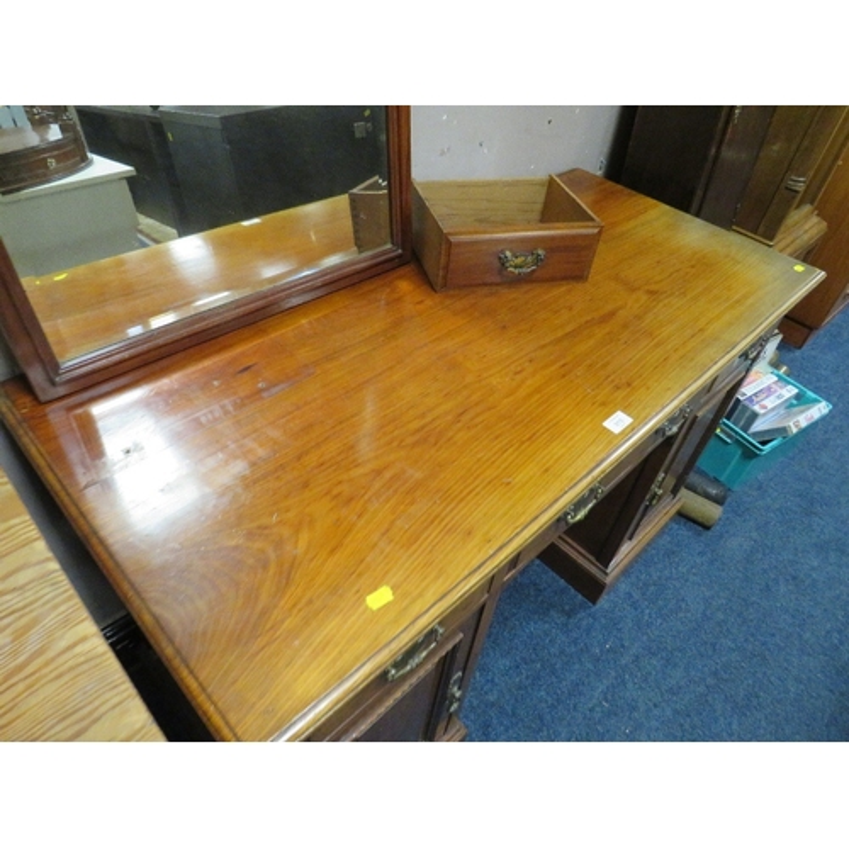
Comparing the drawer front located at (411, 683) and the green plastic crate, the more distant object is the green plastic crate.
